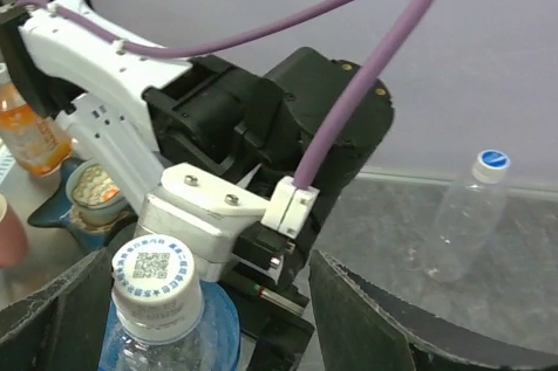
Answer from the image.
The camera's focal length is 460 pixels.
Prompt: For lining up with the white cap near (157, 296), which lateral direction is correct for the gripper?
Response: left

Prompt: Judging by the photo, is the printed code near (152, 265) left of the gripper fingertips or right of them?
Response: left

